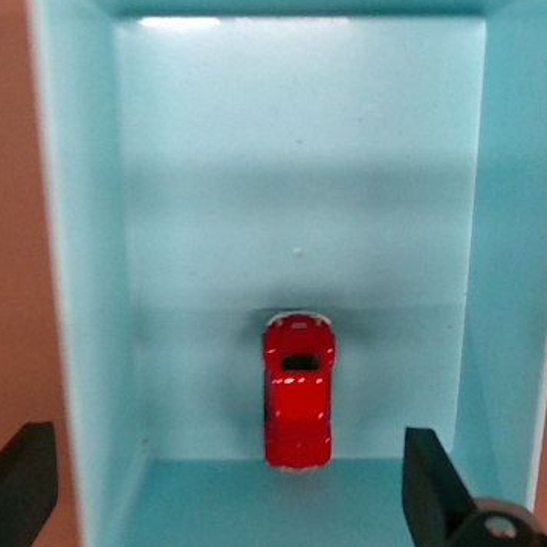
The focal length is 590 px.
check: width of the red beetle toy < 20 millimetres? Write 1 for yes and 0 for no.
0
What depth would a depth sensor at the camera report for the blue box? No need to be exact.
360 millimetres
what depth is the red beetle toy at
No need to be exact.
365 millimetres
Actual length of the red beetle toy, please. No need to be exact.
102 millimetres
